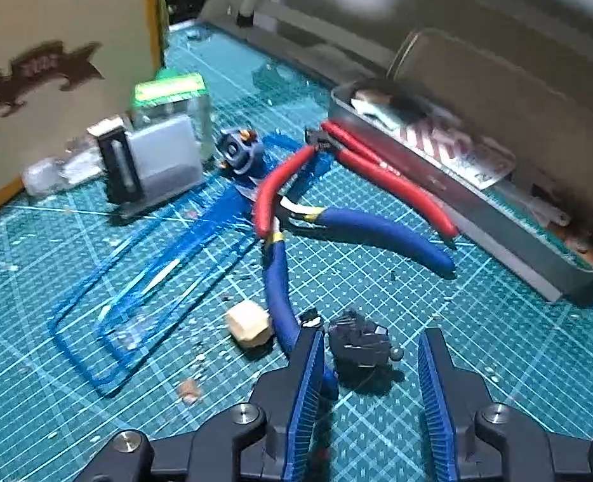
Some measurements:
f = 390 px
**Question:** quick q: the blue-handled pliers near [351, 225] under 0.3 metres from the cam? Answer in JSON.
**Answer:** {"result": true}

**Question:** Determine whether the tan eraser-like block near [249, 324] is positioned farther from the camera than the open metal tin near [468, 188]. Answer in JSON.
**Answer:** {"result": false}

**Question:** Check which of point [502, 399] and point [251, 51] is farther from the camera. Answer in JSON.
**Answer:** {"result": "point [251, 51]"}

